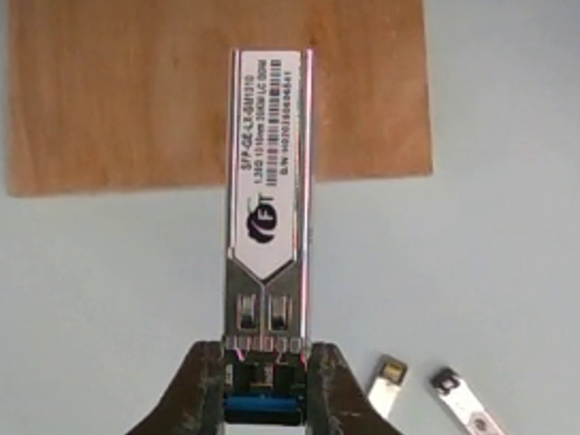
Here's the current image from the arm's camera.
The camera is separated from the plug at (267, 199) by 13 cm.
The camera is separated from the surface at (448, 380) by 43 cm.
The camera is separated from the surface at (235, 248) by 13 cm.
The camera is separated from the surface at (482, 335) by 43 cm.
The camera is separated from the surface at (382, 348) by 43 cm.
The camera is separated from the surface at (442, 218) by 44 cm.
